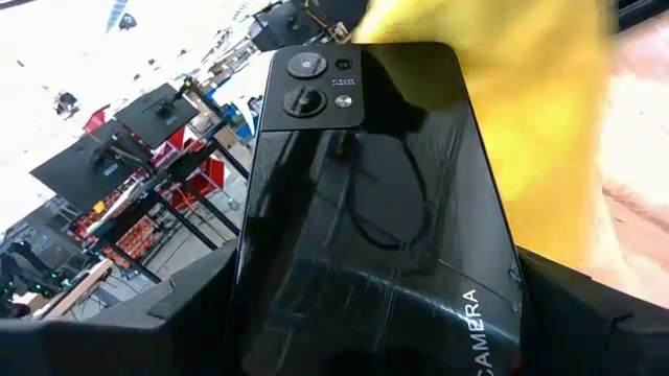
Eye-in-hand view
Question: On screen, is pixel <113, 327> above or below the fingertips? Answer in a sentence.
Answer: Pixel <113, 327> appears below the fingertips in the 2D image.

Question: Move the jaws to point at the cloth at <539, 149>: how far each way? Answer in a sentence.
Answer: Aiming the tool tip at the cloth at <539, 149> without moving forward requires 7.9 cm to the right and 2.2 cm up.

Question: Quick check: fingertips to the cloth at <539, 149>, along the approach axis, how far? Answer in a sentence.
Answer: The forward distance from the fingertips along the gripper's pointing direction to the cloth at <539, 149> is 5.0 cm.

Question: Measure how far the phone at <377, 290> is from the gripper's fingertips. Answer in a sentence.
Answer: The gap from the gripper tips to the phone at <377, 290> is around 2.4 cm.

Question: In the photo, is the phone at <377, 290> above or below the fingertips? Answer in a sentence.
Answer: The phone at <377, 290> appears below the fingertips in the photo.

